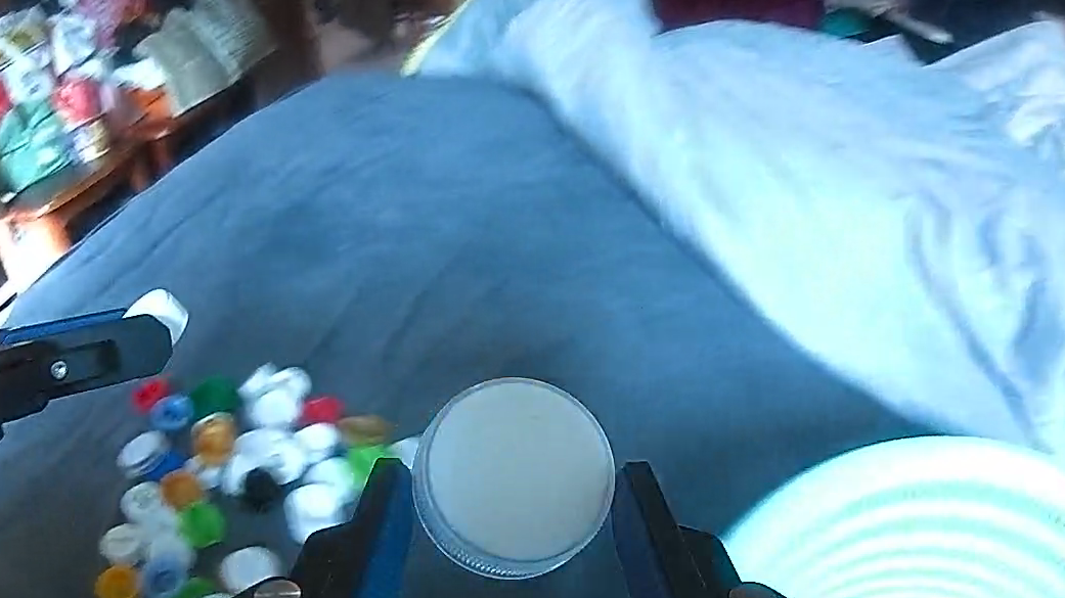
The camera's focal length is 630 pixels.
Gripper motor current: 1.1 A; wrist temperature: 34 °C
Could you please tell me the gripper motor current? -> 1.1 A
Looking at the wider white lid located at [515, 477], how wide is it? Measure in cm. Return JSON. -> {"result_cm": 4.0}
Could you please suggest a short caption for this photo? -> Gripper holding a lid above a bed
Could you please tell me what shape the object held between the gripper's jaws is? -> It is round, like a disc.
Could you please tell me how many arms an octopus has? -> An octopus has eight arms.
closest to cam between the rumpled white duvet located at [876, 222] and the object located at [978, 529]? Return JSON. -> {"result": "object located at [978, 529]"}
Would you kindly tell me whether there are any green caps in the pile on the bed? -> Yes, there are some green caps in the pile.
